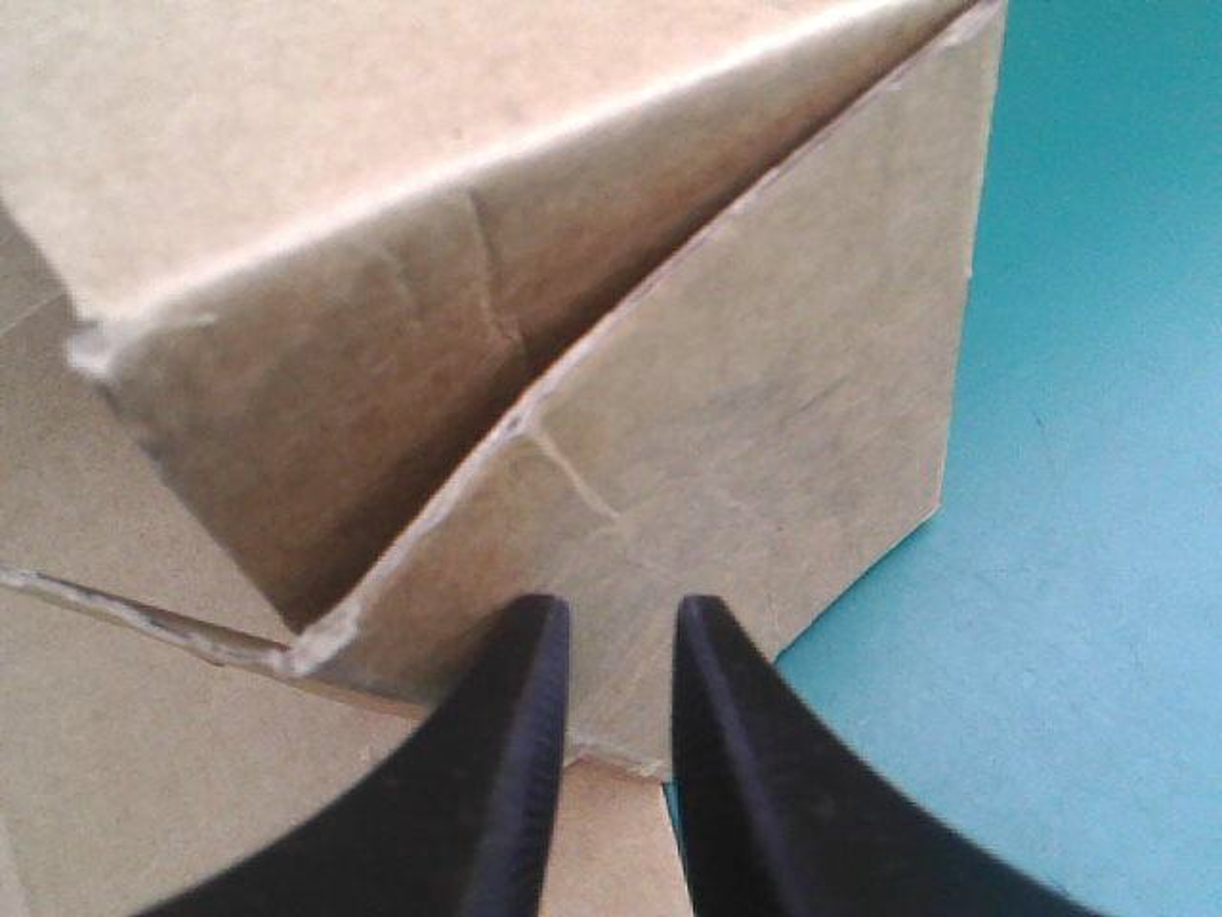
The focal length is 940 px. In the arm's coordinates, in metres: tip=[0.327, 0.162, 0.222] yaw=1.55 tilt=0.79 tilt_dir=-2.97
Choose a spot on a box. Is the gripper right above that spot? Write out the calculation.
Box: at (468, 310)
Spot straight below the gripper: (711, 750)
Offset right in the picture ~ -0.009 m
Offset up in the picture ~ 0.027 m
Picture right, in the arm's axes = (cos(yaw), sin(yaw)) = (cos(1.55), sin(1.55)) = (0.021, 1.000)
Picture up, in the arm's axes = (-sin(yaw), cos(yaw)) = (-1.000, 0.021)
Move = offset right * picture right + offset up * picture up = -0.009 * (0.021, 1.000) + 0.027 * (-1.000, 0.021) = (-0.027, -0.008) m
New position = tip + move = (0.327, 0.162) + (-0.027, -0.008) = (0.300, 0.154) m
Distance to move = sqrt((-0.027)**2 + (-0.008)**2) = 0.028 m
Lined up (within 0.02 m)? 0.028 >= 0.02, so no
